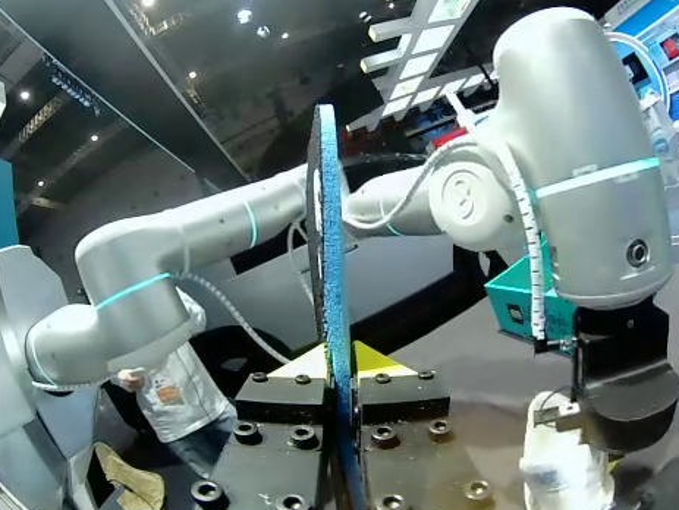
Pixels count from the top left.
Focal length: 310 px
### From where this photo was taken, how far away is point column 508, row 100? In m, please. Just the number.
0.164

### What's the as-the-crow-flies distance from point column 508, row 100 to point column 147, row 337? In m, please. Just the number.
0.431

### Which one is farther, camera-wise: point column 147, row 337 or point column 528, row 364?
point column 528, row 364

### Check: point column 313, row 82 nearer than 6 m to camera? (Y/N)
Y

